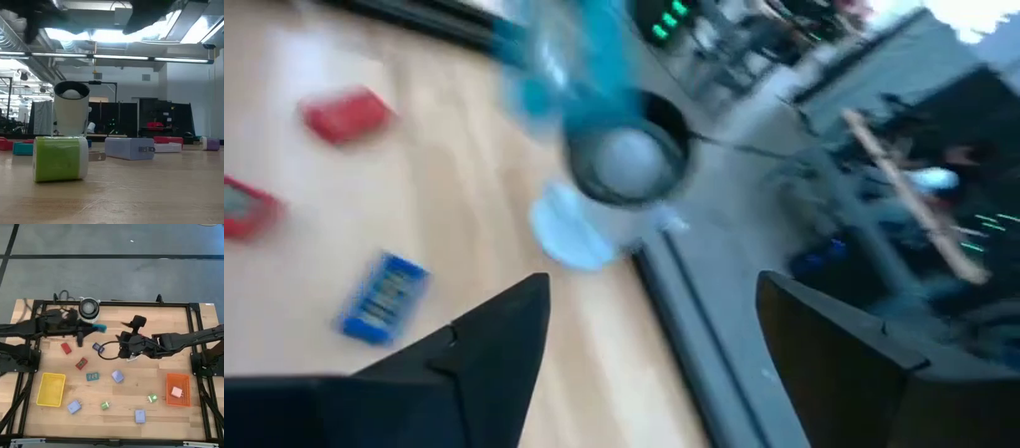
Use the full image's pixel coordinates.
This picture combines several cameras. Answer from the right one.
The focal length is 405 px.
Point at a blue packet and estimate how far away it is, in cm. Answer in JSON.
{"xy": [384, 296], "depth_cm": 29.2}
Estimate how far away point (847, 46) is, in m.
4.190
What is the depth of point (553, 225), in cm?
44.0
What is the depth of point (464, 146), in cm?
43.3
